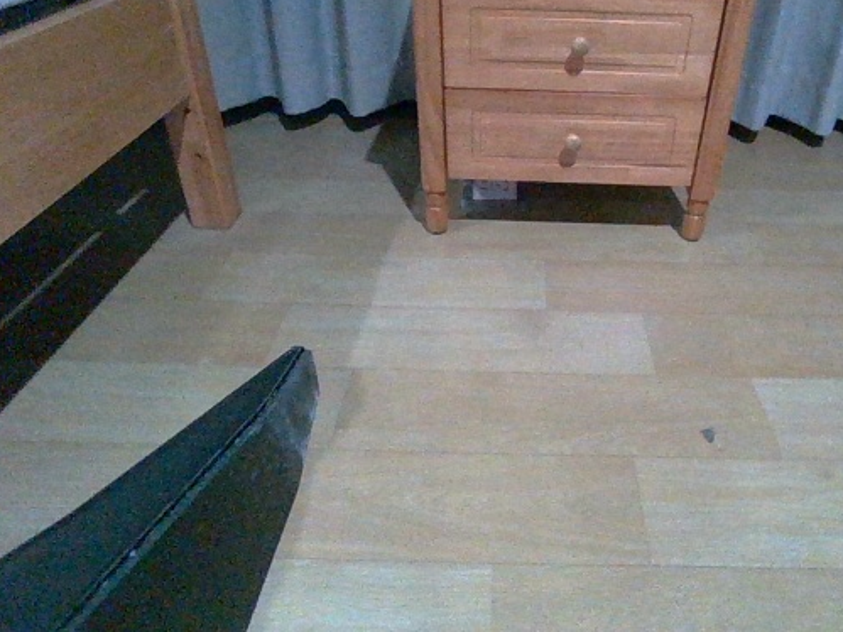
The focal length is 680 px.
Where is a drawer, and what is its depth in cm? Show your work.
Pixel: (512, 36)
Edge pixels: (443, 34), (714, 45)
Size in pixels = √((714 − 443)² + (45 − 34)²) = 271 px
True size ≈ 36.0 cm
Depth = focal length × true size ÷ size in pixels = 680 × 36.0 ÷ 271 = 90.3 cm
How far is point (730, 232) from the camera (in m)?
1.120
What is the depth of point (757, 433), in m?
0.748
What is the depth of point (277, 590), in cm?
58.0
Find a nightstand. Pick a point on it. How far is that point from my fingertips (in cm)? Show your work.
Where the fingertips would meet: at (580, 378), depth ≈ 10.2 cm
Nightstand: at (583, 10), depth ≈ 87.3 cm
Ahead = object depth − fingertip depth = 87.3 − 10.2 = 77.1 cm
Right of the fingertips ≈ 7.2 cm
Down from the fingertips ≈ -31.3 cm
Straight-line distance = √(ahead² + right² + down²) = √(77.1² + 7.2² + (-31.3)²) = 83.5 cm
